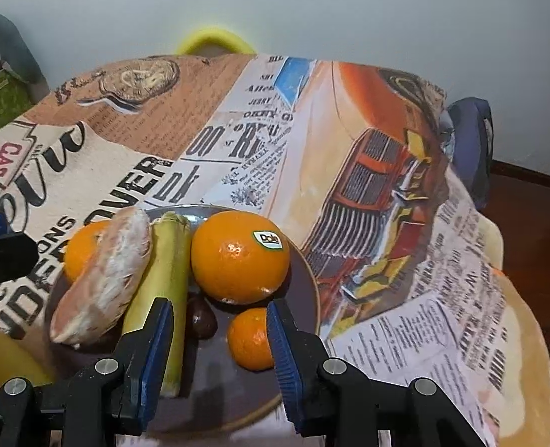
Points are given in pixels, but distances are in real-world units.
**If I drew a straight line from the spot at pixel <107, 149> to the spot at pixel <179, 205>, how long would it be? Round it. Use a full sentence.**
Taking depth into account, the spot at pixel <107, 149> and the spot at pixel <179, 205> are 6 inches apart.

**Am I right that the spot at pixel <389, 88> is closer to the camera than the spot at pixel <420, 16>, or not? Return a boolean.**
true

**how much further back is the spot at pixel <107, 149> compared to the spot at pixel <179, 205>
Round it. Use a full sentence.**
From the viewpoint, the spot at pixel <107, 149> is farther than the spot at pixel <179, 205> by approximately 3 inches.

